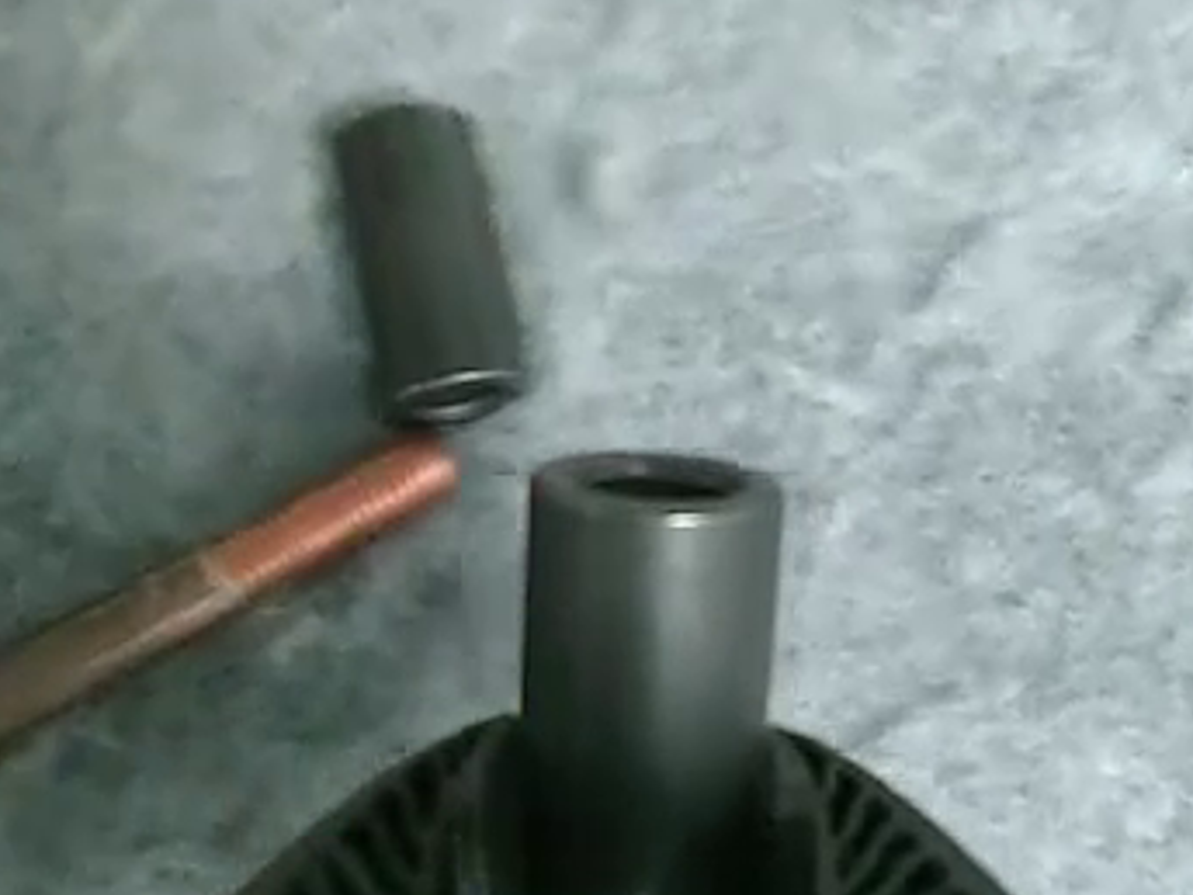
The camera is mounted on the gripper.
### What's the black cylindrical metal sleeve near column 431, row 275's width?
1.7 centimetres

